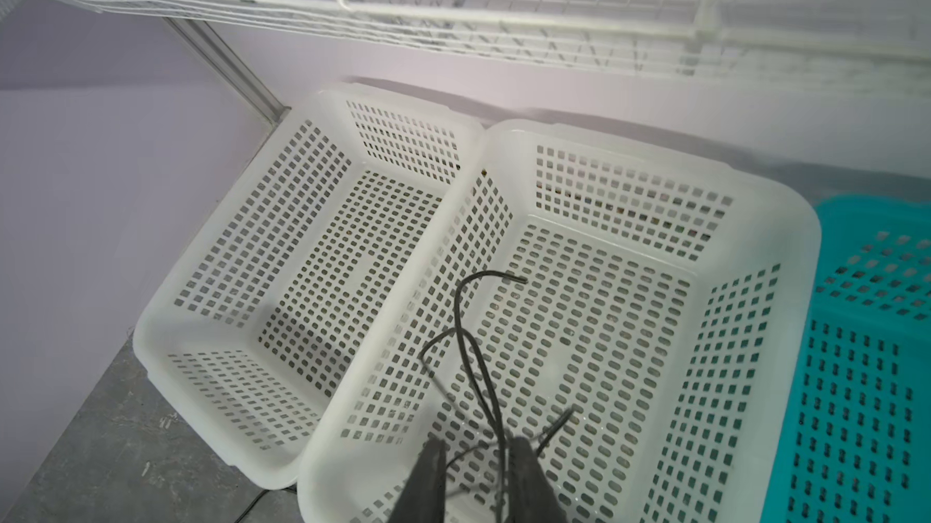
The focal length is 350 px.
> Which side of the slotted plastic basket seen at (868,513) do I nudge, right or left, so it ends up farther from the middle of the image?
Left.
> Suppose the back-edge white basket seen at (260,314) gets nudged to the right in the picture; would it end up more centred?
Yes.
